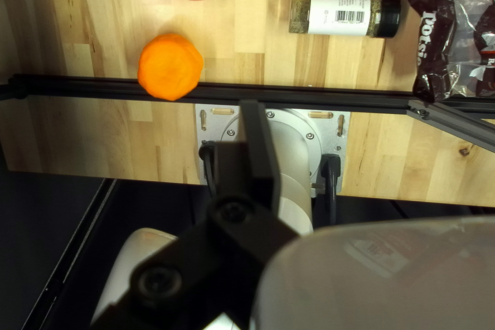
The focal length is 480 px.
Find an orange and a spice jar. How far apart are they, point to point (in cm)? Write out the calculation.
Orange: pixel (171, 59), depth ≈ 51.7 cm
Spice jar: pixel (328, 13), depth ≈ 47.3 cm
Gap in the image plane ≈ 16.2 cm
Depth gap = 51.7 − 47.3 = 4.4 cm
Straight-line distance = √(gap in the image plane² + depth gap²) = √(16.2² + 4.4²) = 16.8 cm
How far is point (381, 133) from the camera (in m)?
0.58
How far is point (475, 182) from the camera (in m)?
0.59
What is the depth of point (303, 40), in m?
0.54
